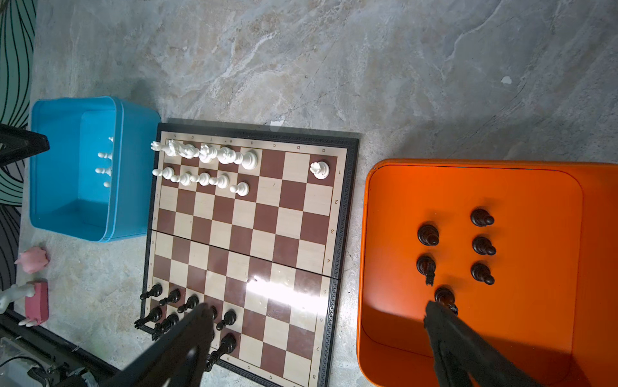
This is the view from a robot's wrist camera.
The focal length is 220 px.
Which direction, right or left, would a robot push the board @ <252, 252> to get it to the orange tray @ <546, 315>?
Answer: right
Avoiding the orange tray @ <546, 315>: gripper up or down in frame?
Answer: up
The orange tray @ <546, 315> is the goal: which vertical direction on screen gets the board @ <252, 252> there?
Answer: down
